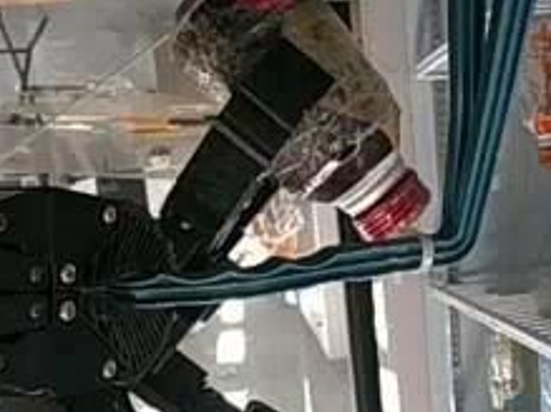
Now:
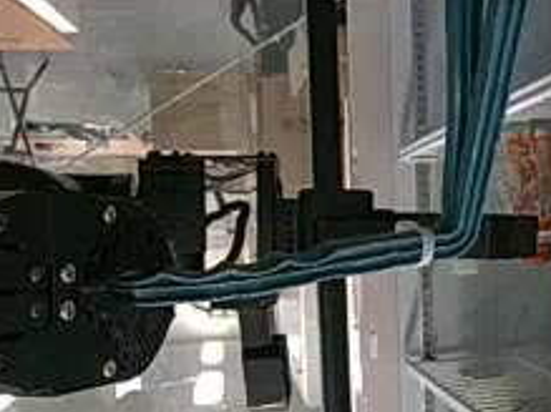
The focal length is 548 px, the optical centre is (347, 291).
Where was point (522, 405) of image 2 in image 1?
out of view
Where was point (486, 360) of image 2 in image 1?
[512, 280]
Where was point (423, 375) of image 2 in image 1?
[449, 295]
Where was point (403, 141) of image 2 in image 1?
[419, 56]
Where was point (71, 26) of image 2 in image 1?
out of view
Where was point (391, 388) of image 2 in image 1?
[415, 316]
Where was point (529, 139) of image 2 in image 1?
out of view
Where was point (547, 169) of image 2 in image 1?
out of view
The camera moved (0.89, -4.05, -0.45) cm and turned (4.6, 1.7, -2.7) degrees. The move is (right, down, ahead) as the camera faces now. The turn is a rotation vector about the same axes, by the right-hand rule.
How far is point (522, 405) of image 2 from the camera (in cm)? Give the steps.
In image 1: out of view, so can't triangulate
Estimated depth ≈ 55.2 cm
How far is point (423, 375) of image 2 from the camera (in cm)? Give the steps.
In image 1: (449, 295)
Lens distortion: small
Without the rotation = (449, 295) rotated by (-4.6, -1.7, 2.7) degrees = (431, 343)
Parallax in y = 343 - 375 = -32 px
Pixels from centre = 343 - 291 = 52 px
Depth = (focal length × move down - pixels from centre × move ahead) / parallax = (548 × (-4.05) - 52 × (-0.45)) / (-32) = (-2219.4 - (-23.4)) / (-32) = -2196 / (-32) = 68.6 cm
